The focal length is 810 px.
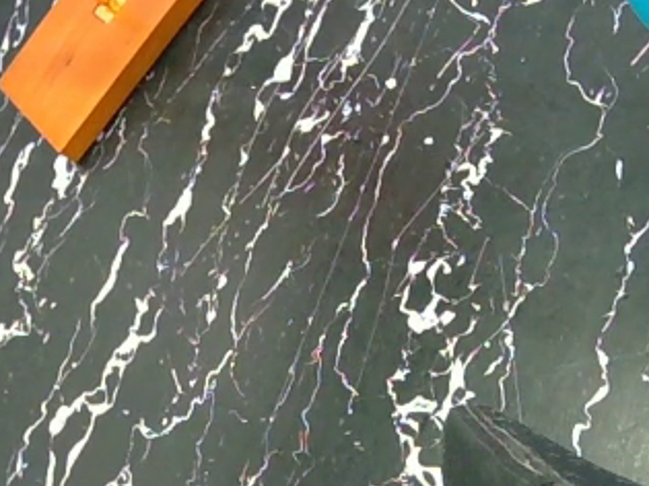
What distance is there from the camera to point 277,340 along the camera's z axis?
1.509 ft

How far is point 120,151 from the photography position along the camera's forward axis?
22.74 inches

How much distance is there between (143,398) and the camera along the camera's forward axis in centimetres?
48.9

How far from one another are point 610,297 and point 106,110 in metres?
0.372

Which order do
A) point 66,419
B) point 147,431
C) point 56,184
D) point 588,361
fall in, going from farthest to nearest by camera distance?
point 56,184, point 66,419, point 147,431, point 588,361

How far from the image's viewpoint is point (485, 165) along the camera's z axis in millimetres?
441

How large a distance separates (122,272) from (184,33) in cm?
18.1

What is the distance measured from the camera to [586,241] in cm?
40.1

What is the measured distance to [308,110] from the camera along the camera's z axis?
1.677 feet

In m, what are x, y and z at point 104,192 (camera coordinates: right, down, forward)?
(-0.157, -0.036, 0.571)

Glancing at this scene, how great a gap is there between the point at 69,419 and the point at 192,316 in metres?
0.112

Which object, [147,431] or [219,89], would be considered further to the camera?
[219,89]

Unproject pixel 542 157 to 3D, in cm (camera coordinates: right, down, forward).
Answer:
(10.9, -4.2, 42.8)

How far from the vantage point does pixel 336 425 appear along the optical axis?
424mm

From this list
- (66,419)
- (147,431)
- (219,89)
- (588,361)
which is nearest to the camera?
(588,361)

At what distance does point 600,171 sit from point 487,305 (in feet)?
0.275

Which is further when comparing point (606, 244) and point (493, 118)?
point (493, 118)

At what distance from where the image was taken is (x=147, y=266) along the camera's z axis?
52.7 cm

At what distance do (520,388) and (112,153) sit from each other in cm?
33.9

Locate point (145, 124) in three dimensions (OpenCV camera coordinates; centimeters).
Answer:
(-12.8, -8.3, 57.6)

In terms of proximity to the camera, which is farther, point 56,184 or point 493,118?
point 56,184

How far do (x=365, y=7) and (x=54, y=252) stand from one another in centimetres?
27.1

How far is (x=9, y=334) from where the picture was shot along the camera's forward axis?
1.856 feet
